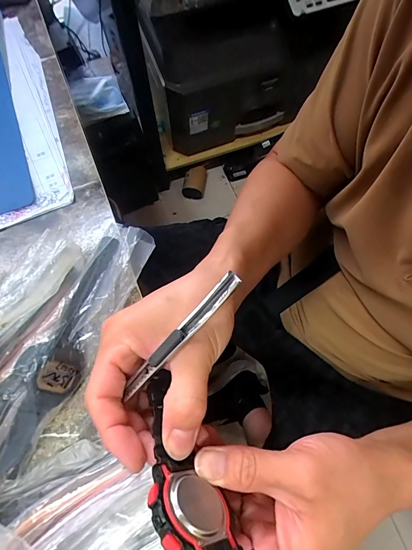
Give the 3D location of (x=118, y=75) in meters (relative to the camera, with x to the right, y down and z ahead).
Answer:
(-0.243, -0.555, 0.924)

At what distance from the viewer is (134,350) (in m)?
0.211

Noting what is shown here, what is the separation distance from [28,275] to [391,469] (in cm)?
32.5

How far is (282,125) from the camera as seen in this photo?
3.569 ft

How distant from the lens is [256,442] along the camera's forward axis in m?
0.736

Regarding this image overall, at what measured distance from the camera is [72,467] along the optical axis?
0.277 metres

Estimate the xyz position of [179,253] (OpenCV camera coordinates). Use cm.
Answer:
(-4.9, -4.0, 60.7)

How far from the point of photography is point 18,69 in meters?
0.409

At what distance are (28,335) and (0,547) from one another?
15.4cm

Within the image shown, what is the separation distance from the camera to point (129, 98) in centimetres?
97.8

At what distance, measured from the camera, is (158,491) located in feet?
0.572

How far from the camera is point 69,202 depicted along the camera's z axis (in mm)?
357

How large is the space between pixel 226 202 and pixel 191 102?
15.41 inches

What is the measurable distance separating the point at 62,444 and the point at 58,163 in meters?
0.285

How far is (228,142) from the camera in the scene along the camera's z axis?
1.074 metres

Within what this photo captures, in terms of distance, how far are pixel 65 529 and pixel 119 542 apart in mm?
44

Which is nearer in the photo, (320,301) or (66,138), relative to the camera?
(66,138)

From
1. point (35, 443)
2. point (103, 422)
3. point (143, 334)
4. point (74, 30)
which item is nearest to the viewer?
point (103, 422)

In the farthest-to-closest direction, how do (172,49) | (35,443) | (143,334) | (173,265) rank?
(172,49) → (173,265) → (35,443) → (143,334)

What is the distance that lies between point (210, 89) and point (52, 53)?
539 mm

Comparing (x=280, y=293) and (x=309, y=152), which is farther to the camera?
(x=280, y=293)

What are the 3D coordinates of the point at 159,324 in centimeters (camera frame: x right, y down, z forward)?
(-3.0, 3.2, 21.6)

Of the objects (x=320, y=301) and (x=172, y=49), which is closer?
(x=320, y=301)
